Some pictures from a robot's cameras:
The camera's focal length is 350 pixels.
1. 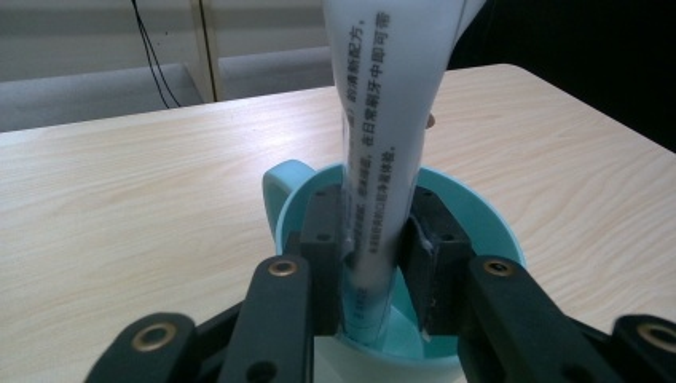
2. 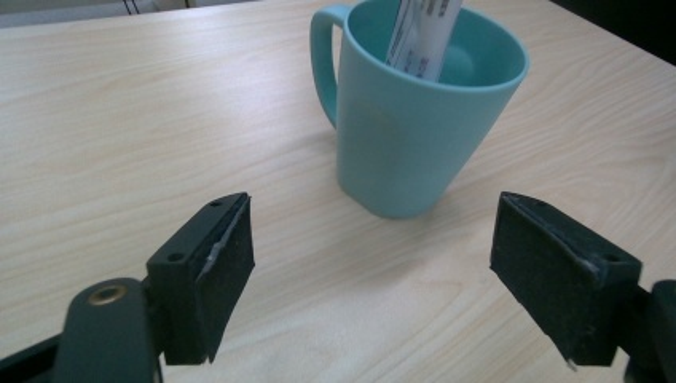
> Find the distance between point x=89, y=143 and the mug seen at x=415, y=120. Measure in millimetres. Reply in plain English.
Roughly 211 millimeters.
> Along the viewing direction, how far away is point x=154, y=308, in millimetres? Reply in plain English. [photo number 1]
The camera is 195 millimeters from point x=154, y=308.
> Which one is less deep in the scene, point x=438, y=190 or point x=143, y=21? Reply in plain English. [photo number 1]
Point x=438, y=190 is closer.
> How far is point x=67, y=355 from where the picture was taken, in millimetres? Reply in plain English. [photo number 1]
Approximately 174 millimeters.
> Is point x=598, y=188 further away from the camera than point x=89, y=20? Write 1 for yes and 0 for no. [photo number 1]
0
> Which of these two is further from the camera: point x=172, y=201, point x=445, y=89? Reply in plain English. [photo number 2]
It would be point x=172, y=201.
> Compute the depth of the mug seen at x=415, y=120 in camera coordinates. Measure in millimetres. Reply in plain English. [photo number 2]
It's 148 millimeters away.
